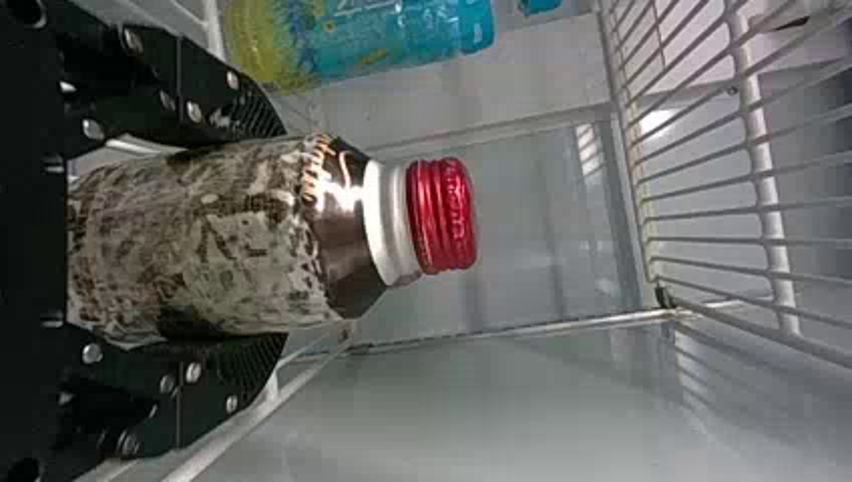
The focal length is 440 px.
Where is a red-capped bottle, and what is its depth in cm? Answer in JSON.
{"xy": [246, 237], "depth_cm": 13.3}
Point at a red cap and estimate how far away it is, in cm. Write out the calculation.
Location: (443, 215)
Edge pixels: (436, 161), (447, 269)
Apparent span = √((447 - 436)² + (269 - 161)²) = 109 px
True span ≈ 3.5 cm
Depth = focal length · true span / apparent span = 440 · 3.5 / 109 = 14.1 cm
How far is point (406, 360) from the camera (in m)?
0.351
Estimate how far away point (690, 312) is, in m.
0.345
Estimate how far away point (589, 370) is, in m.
0.259
